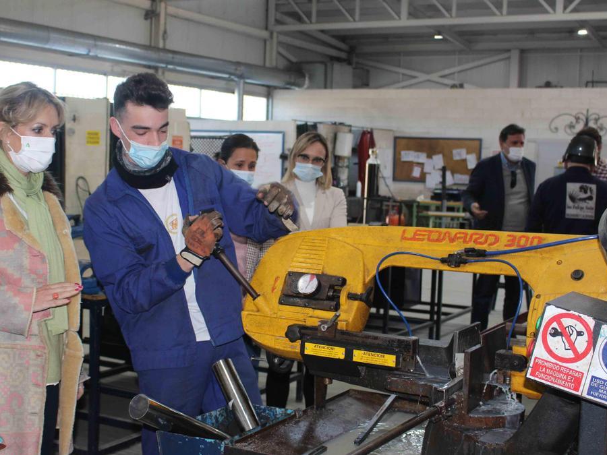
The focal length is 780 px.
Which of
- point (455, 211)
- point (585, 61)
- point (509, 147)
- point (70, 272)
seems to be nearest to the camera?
point (70, 272)

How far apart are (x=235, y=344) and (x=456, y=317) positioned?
4202 millimetres

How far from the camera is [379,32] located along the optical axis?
610 inches

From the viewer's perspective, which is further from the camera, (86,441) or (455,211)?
(455,211)

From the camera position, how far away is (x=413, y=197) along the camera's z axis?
43.5ft

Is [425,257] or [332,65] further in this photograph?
[332,65]

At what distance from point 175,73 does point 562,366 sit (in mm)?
12385

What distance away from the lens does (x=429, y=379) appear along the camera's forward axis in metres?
1.52

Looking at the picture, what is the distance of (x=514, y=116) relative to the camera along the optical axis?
12358 mm

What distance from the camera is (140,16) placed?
479 inches

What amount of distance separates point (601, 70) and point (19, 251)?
15.0 m

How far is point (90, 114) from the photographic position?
21.4 feet

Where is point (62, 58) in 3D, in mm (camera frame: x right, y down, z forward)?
(-3484, -2447, 11167)

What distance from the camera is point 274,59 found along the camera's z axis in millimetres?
14709

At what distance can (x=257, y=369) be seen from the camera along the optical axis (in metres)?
3.86

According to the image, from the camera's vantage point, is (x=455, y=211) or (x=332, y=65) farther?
(x=332, y=65)

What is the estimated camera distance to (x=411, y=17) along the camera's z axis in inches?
567

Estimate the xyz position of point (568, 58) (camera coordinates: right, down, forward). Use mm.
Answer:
(5089, -3249, 15192)

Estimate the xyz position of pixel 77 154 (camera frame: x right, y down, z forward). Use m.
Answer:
(-1.92, -0.62, 6.55)

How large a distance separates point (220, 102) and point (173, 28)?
195cm

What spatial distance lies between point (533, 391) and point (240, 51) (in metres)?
13.2

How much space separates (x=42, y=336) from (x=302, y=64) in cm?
1436

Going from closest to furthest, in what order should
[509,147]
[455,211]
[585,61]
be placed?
[509,147]
[455,211]
[585,61]
